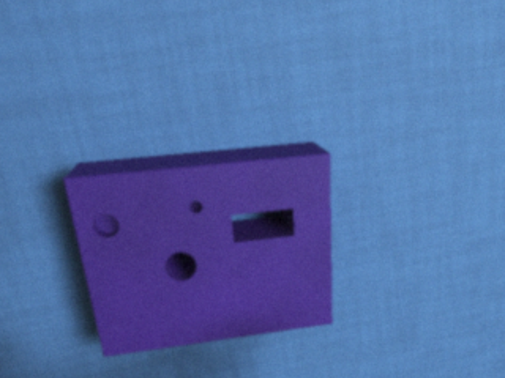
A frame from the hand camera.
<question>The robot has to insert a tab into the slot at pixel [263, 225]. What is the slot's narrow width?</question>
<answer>1 centimetre.</answer>
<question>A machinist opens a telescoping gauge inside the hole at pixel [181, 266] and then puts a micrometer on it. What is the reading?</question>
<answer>1 centimetre.</answer>
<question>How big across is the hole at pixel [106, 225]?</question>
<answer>1 centimetre.</answer>
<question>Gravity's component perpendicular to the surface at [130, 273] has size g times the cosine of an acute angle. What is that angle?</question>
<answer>0°.</answer>
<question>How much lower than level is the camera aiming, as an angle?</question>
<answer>73°.</answer>
